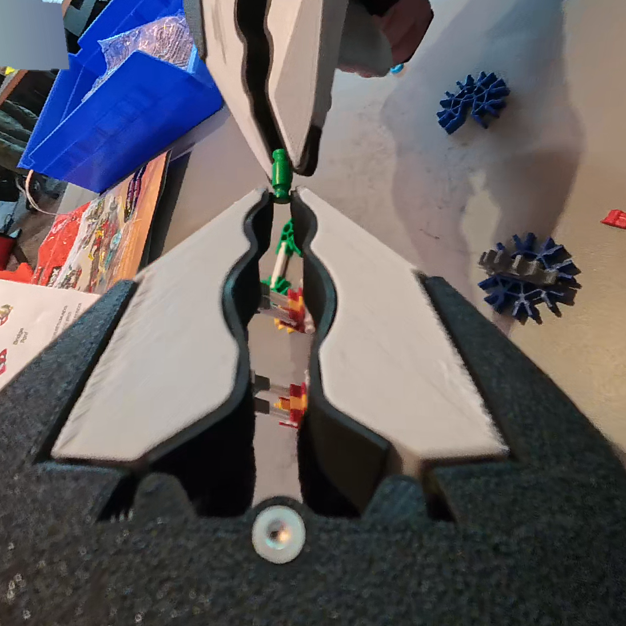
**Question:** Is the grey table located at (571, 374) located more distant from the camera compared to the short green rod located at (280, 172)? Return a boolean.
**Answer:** true

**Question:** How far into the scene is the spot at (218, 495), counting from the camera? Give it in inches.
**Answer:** 10.2 inches.

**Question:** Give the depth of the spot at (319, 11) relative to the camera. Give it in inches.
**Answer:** It's about 5.0 inches away.

